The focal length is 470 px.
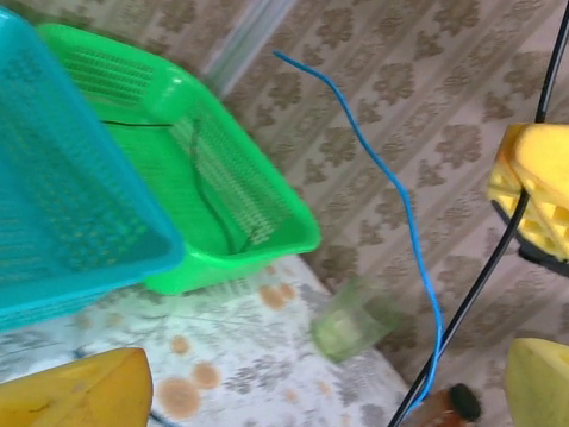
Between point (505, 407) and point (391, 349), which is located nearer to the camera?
point (505, 407)

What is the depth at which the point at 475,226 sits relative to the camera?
2.165ft

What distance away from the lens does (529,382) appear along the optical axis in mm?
82

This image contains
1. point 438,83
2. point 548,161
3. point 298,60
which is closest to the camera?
point 548,161

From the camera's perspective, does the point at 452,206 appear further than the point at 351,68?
No

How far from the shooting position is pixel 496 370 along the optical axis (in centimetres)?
65.8

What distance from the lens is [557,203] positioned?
149mm

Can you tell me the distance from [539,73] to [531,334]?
0.36 m

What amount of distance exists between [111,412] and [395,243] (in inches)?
26.49

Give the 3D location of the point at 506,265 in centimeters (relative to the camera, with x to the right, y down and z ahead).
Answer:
(31.6, 7.5, 64.1)

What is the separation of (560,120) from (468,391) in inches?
14.75

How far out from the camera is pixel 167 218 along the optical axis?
41.0cm

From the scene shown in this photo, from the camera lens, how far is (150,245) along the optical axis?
396 millimetres

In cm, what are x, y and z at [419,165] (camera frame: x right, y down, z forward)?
(20.7, -7.3, 69.5)

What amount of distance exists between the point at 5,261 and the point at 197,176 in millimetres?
321

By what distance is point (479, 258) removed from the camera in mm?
660

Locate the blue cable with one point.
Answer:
(410, 220)

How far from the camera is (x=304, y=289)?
2.233 ft
